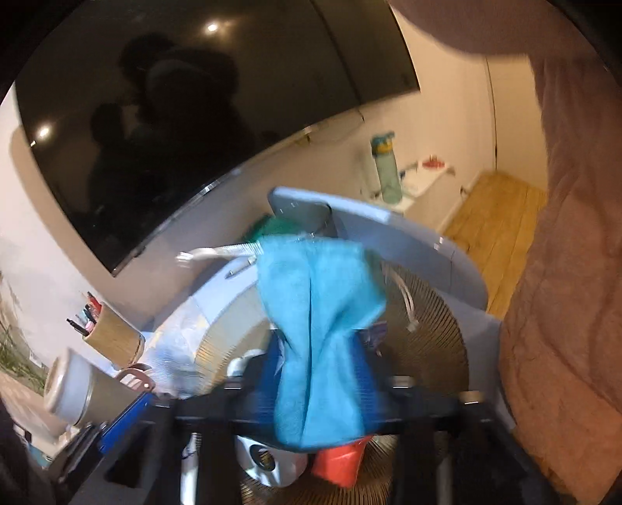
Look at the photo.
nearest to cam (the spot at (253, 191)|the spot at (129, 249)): the spot at (129, 249)
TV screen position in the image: (175, 116)
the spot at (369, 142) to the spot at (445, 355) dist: 70.5 centimeters
